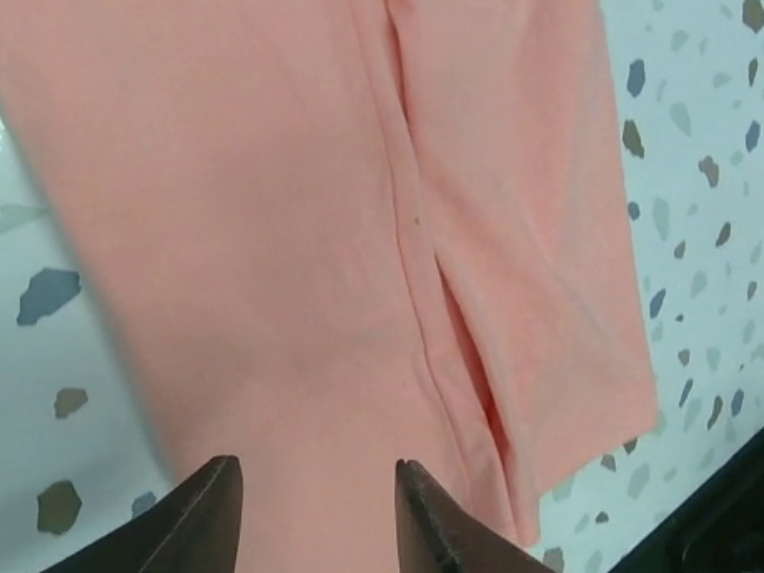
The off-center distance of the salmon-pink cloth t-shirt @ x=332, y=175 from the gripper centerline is 0.1 inches to the right.
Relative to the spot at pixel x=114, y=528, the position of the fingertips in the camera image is higher.
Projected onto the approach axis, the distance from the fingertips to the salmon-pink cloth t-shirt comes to 4.2 inches.
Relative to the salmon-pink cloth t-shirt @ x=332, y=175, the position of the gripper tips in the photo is lower.
